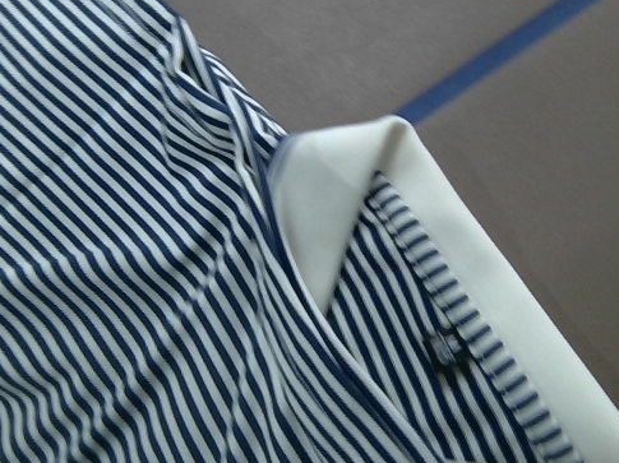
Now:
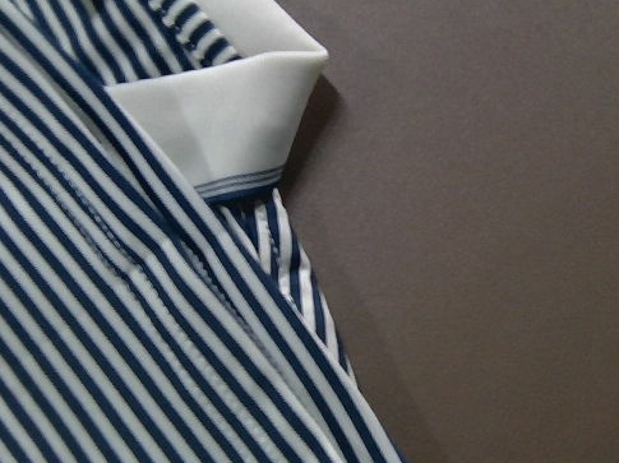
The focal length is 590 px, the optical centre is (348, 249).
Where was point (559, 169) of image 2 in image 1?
out of view
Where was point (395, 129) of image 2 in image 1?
out of view
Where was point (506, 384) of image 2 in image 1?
out of view
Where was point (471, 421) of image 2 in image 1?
out of view
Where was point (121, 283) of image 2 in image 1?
out of view
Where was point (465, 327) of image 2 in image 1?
out of view
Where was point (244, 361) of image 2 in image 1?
out of view
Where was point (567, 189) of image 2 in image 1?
out of view
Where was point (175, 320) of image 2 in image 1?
out of view
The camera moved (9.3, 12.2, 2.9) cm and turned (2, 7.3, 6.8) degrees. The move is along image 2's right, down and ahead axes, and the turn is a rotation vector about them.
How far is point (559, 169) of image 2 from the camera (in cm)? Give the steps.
In image 1: out of view, so can't triangulate
Estimated depth ≈ 17.1 cm
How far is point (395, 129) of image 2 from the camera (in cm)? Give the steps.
In image 1: out of view, so can't triangulate
Estimated depth ≈ 17.6 cm
